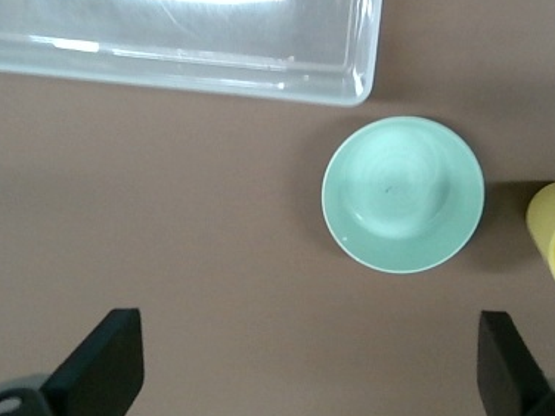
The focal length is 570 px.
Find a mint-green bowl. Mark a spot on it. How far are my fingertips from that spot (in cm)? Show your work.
Where the fingertips would meet: pixel (309, 344), depth ≈ 16.4 cm
Mint-green bowl: pixel (405, 185), depth ≈ 46.9 cm
Forward = object depth - fingertip depth = 46.9 - 16.4 = 30.5 cm
Right of the fingertips ≈ 5.9 cm
Down from the fingertips ≈ -1.6 cm
Straight-line distance = √(forward² + right² + down²) = √(30.5² + 5.9² + (-1.6)²) = 31.1 cm
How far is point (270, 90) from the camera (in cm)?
36.2
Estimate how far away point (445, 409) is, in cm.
50.4
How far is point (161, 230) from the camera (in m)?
0.474
